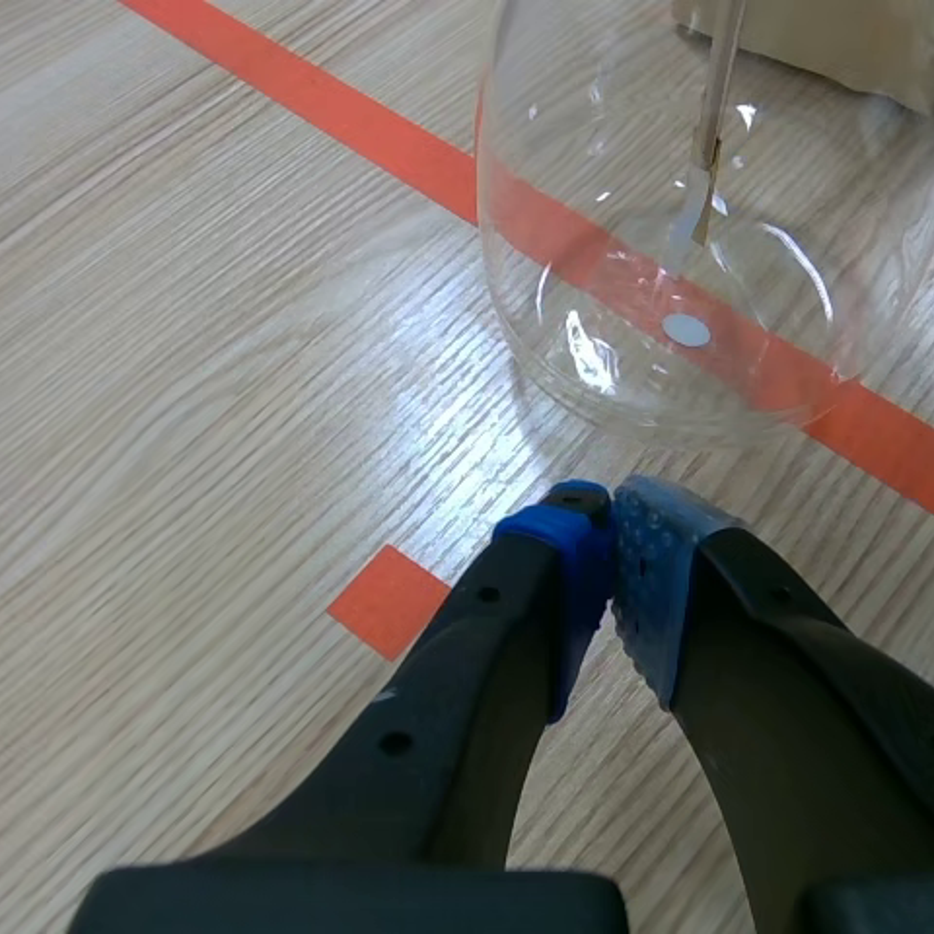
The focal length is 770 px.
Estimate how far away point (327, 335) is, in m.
0.20
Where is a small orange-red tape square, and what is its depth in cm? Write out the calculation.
Position in the image: (392, 598)
Opposite edges: (360, 639), (418, 565)
Apparent size = sqrt((418 - 360)**2 + (639 - 565)**2) = 94 px
Actual size ~ 2.0 cm
Depth = focal length * actual size / apparent size = 770 * 2.0 / 94 = 16.4 cm
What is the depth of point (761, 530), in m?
0.17
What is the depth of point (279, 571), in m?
0.17
